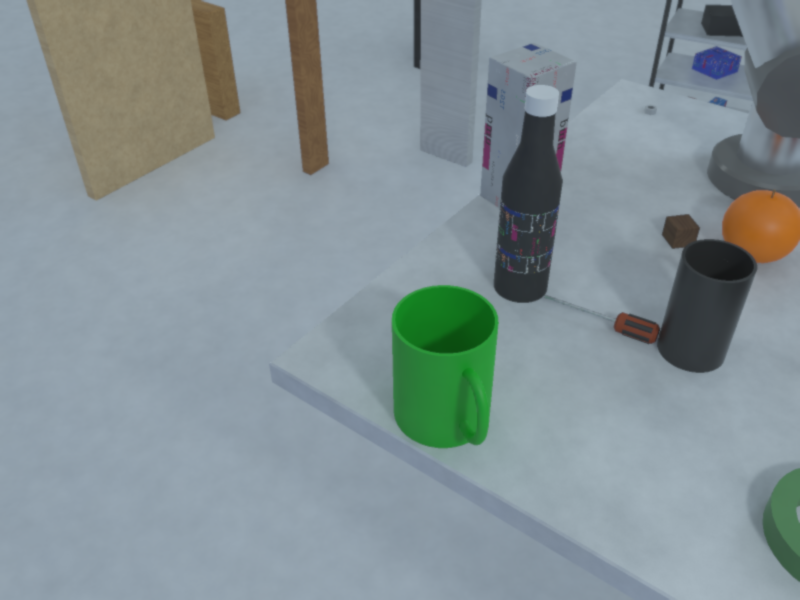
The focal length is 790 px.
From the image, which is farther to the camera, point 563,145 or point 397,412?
point 563,145

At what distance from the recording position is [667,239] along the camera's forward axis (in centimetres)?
93.2

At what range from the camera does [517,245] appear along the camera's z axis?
2.647ft

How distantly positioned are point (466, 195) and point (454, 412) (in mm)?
2100

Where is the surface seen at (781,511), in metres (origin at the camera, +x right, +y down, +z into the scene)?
(0.301, 0.167, 0.621)

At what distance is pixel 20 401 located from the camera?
2002 millimetres

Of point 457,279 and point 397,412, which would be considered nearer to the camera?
point 397,412

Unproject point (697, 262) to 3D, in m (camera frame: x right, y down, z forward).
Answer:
(0.288, -0.036, 0.762)

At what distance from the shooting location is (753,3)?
2.845 feet

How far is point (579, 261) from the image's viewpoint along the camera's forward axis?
909 millimetres

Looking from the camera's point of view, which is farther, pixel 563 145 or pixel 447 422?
pixel 563 145

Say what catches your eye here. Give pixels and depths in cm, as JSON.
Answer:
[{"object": "mug", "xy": [705, 304], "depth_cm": 71.8}, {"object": "cube", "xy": [680, 230], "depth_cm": 90.7}]

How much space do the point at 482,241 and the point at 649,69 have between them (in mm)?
2888

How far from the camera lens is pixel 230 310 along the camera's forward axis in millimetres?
2264

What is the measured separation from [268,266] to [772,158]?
1.689 metres

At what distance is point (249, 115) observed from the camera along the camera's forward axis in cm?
318.1

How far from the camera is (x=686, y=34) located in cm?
253.0

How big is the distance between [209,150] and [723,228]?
2.390m
